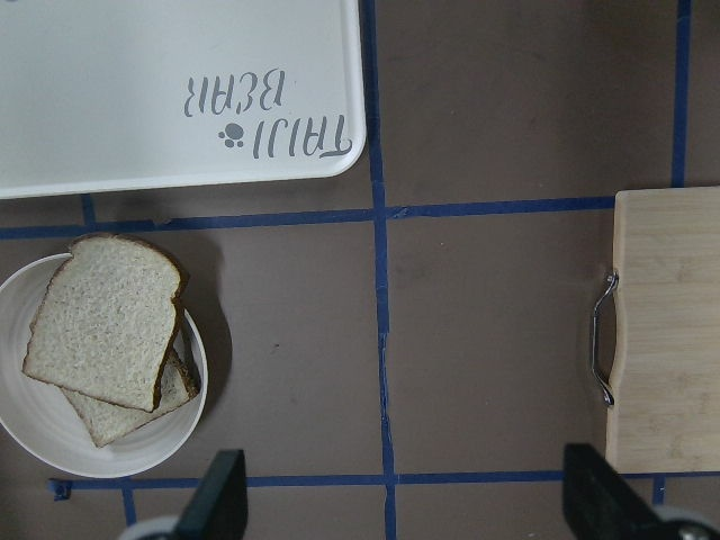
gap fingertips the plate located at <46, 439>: 43.4 cm
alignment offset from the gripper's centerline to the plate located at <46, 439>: 29.5 cm to the left, 12.1 cm down
